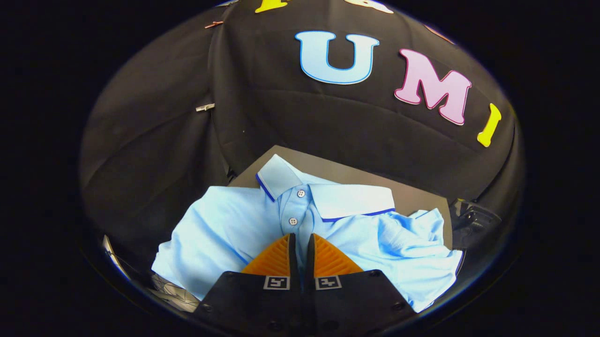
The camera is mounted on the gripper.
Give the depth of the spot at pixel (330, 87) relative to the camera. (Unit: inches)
20
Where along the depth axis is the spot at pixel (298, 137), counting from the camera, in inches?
28
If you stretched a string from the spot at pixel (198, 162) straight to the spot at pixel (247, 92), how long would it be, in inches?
20
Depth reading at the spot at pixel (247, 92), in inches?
24
